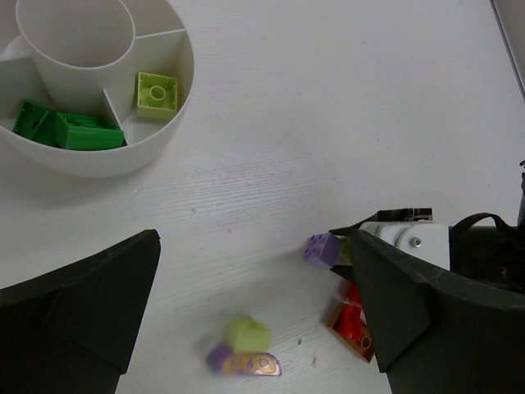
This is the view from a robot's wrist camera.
If a robot misplaced the round cup @ x=75, y=37 onto the pale yellow-green brick @ x=156, y=92's location, which direction in the image fixes it, right or left?
left
Is this statement false or true: the pale yellow-green brick @ x=156, y=92 is not to the left of the round cup @ x=75, y=37?
true
